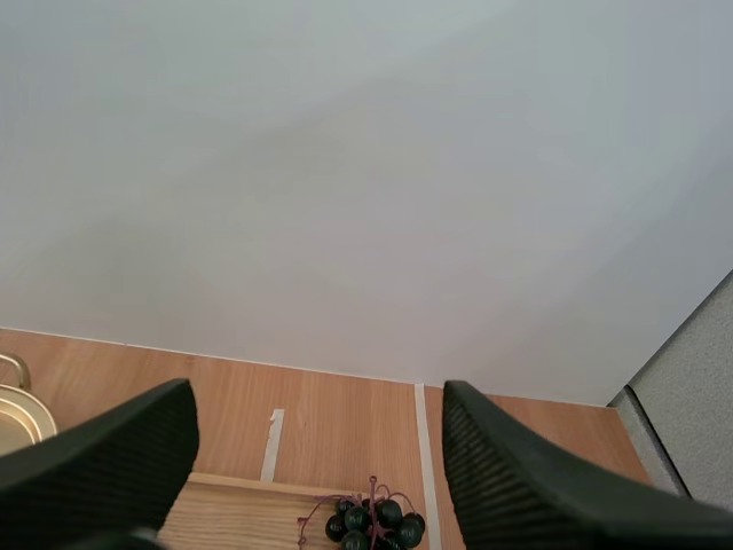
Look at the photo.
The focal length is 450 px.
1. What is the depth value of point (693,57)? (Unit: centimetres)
Approximately 31.2cm.
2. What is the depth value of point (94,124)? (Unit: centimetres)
Approximately 34.1cm.
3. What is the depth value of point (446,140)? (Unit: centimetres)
Approximately 35.1cm.
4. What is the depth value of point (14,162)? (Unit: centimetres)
Approximately 36.1cm.
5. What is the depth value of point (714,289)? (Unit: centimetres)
Approximately 45.6cm.
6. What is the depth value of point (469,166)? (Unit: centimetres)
Approximately 36.5cm.
